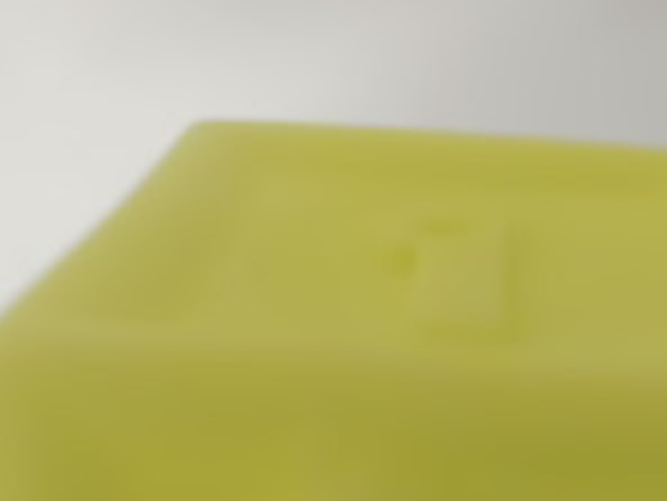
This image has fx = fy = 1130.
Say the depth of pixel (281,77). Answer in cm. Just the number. 23.2
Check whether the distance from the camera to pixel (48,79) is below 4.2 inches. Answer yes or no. No.
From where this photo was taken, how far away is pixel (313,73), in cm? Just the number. 23.1
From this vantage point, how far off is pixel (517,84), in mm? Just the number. 228
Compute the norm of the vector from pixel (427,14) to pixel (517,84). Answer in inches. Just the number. 0.9
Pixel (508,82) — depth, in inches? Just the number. 9.0
